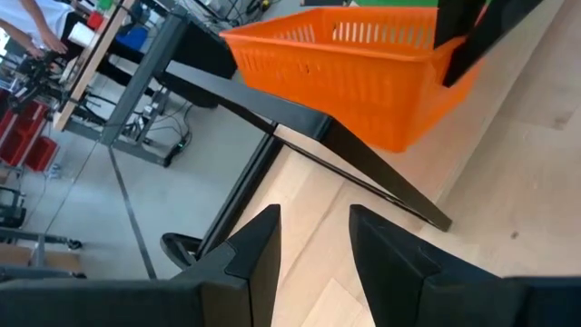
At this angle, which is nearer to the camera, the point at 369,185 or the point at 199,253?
the point at 369,185

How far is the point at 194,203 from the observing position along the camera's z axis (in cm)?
215.0

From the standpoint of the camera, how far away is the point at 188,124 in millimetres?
2710

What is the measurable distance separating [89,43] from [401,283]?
274.5 centimetres

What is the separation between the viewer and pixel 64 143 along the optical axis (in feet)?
16.399

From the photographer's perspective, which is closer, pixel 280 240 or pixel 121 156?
pixel 280 240

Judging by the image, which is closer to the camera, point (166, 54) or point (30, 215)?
point (166, 54)

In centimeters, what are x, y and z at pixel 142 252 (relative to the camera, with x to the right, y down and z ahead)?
(-117.6, 67.3, 229.2)

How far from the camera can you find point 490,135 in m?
0.242

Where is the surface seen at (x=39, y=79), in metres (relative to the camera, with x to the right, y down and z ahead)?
(-1.966, -0.674, 2.257)

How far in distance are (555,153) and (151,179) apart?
295.0cm

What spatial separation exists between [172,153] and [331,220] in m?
2.604

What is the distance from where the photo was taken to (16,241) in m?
2.804

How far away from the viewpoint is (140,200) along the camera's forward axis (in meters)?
2.714

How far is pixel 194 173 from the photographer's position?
90.75 inches

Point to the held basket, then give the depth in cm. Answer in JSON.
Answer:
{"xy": [363, 73], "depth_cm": 14.5}

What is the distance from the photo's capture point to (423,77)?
131mm

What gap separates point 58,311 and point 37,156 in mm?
5713
